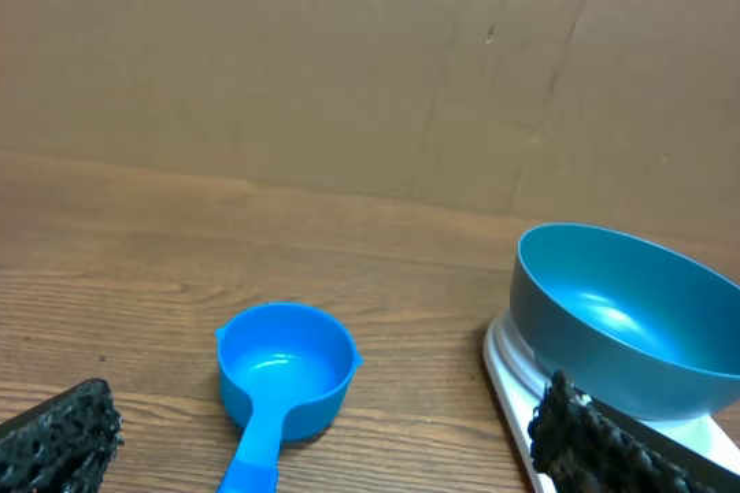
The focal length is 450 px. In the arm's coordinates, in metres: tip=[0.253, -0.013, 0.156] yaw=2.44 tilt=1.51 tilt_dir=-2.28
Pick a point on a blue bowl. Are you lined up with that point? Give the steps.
Blue bowl: at (652, 330)
Going straight down, the gripper lands: below the image
Offset right in the image ≈ 0.278 m
Offset up in the image ≈ 0.210 m
Image right, in the arm's axes = (cos(yaw), sin(yaw)) = (cos(2.44), sin(2.44)) = (-0.764, 0.645)
Image up, in the arm's axes = (-sin(yaw), cos(yaw)) = (-0.645, -0.764)
Move = offset right × image right + offset up × image up = 0.278 × (-0.764, 0.645) + 0.210 × (-0.645, -0.764) = (-0.348, 0.019) m
Goal = tip + move = (0.253, -0.013) + (-0.348, 0.019) = (-0.095, 0.006) m
Length of the move = √((-0.348)² + 0.019²) = 0.349 m
Lined up (within 0.02 m)? 0.349 ≥ 0.02, so no
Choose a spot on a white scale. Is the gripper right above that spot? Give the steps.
White scale: at (518, 375)
Going straight down, the gripper lands: below the image
Offset right in the image ≈ 0.156 m
Offset up in the image ≈ 0.163 m
Image right, in the arm's axes = (cos(yaw), sin(yaw)) = (cos(2.44), sin(2.44)) = (-0.764, 0.645)
Image up, in the arm's axes = (-sin(yaw), cos(yaw)) = (-0.645, -0.764)
Move = offset right × image right + offset up × image up = 0.156 × (-0.764, 0.645) + 0.163 × (-0.645, -0.764) = (-0.224, -0.024) m
Goal = tip + move = (0.253, -0.013) + (-0.224, -0.024) = (0.029, -0.037) m
Length of the move = √((-0.224)² + (-0.024)²) = 0.225 m
Lined up (within 0.02 m)? 0.225 ≥ 0.02, so no
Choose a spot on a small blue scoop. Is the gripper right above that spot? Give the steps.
Small blue scoop: at (289, 360)
Going straight down, the gripper lands: below the image
Offset right in the image ≈ -0.007 m
Offset up in the image ≈ 0.169 m
Image right, in the arm's axes = (cos(yaw), sin(yaw)) = (cos(2.44), sin(2.44)) = (-0.764, 0.645)
Image up, in the arm's axes = (-sin(yaw), cos(yaw)) = (-0.645, -0.764)
Move = offset right × image right + offset up × image up = -0.007 × (-0.764, 0.645) + 0.169 × (-0.645, -0.764) = (-0.104, -0.134) m
Goal = tip + move = (0.253, -0.013) + (-0.104, -0.134) = (0.149, -0.147) m
Length of the move = √((-0.104)² + (-0.134)²) = 0.170 m
Lined up (within 0.02 m)? 0.170 ≥ 0.02, so no
